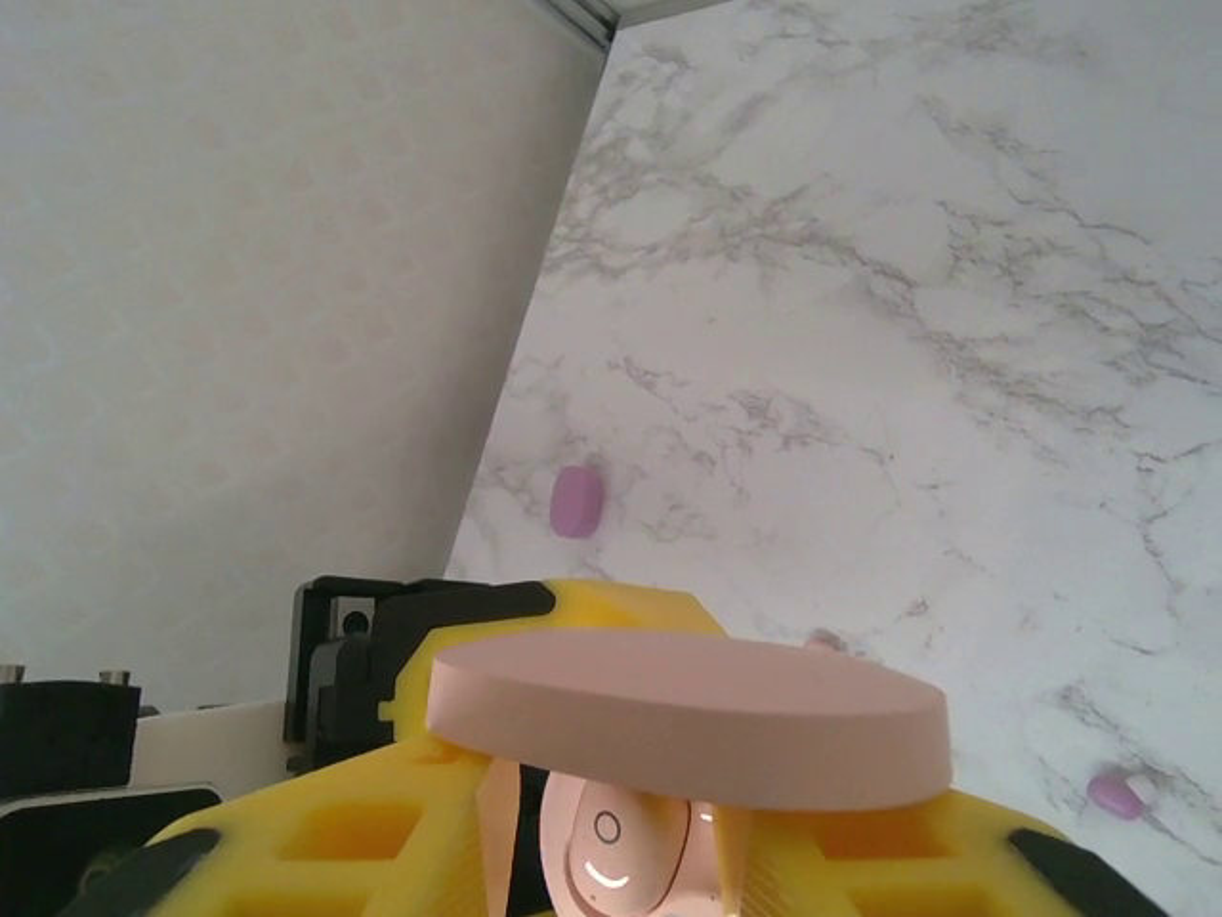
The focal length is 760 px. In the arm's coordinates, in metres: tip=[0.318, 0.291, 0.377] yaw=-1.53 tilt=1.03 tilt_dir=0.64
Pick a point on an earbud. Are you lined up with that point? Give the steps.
Earbud: pixel (631, 835)
Going straight down, the gripper lands at: (1164, 730)
Error right in the picture ≈ -0.006 m
Error up in the picture ≈ -0.011 m
Picture right, in the arm's axes = (cos(yaw), sin(yaw)) = (cos(-1.53), sin(-1.53)) = (0.041, -0.999)
Picture up, in the arm's axes = (-sin(yaw), cos(yaw)) = (0.999, 0.041)
Move = error right × picture right + error up × picture up = -0.006 × (0.041, -0.999) + (-0.011) × (0.999, 0.041) = (-0.011, 0.006) m
Target = tip + move = (0.318, 0.291) + (-0.011, 0.006) = (0.307, 0.297) m
Length of the move = √((-0.011)² + 0.006²) = 0.013 m
Lined up (within 0.02 m)? 0.013 < 0.02, so yes
